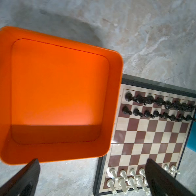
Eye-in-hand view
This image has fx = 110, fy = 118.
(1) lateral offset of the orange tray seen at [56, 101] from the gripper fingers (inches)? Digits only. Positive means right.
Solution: -2.7
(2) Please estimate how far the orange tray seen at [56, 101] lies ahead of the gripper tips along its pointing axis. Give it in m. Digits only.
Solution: 0.137
